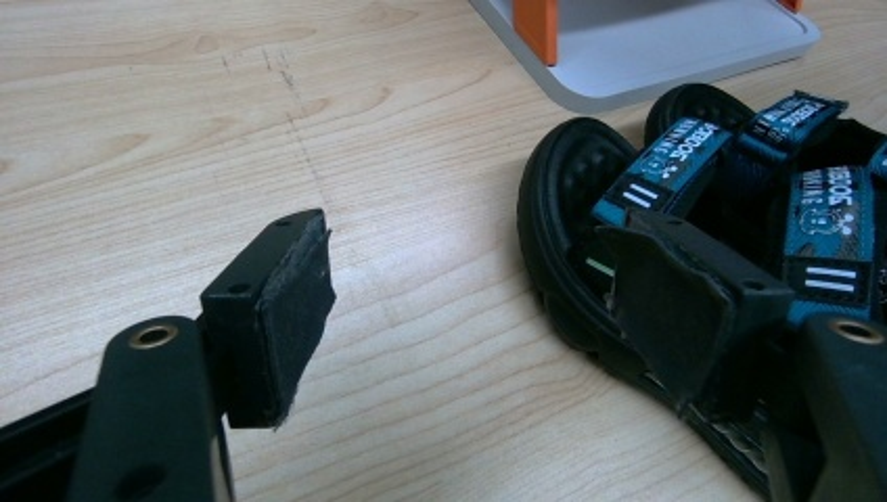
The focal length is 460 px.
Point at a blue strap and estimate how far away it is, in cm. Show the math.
Pixel: (660, 183)
Edges: (641, 155), (692, 205)
Apparent size = √((692 - 641)² + (205 - 155)²) = 71 px
Physical size ≈ 2.4 cm
Distance from the camera = focal length · physical size / apparent size = 460 · 2.4 / 71 = 15.5 cm
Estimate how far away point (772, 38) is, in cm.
32.2
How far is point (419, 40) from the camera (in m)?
0.268
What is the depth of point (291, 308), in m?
0.083
